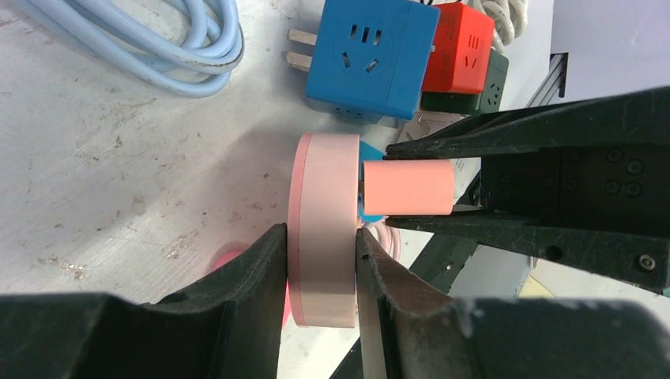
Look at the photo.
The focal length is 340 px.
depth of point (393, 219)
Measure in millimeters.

Estimated at 183 millimeters.

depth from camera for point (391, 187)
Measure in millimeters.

Somewhere near 160 millimeters.

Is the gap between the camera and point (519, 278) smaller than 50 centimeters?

Nope

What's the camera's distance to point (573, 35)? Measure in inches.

It's 24.3 inches away.

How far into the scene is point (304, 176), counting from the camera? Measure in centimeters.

The camera is 14.3 centimeters from point (304, 176).

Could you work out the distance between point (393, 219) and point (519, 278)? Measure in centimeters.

Estimated: 83.2 centimeters.

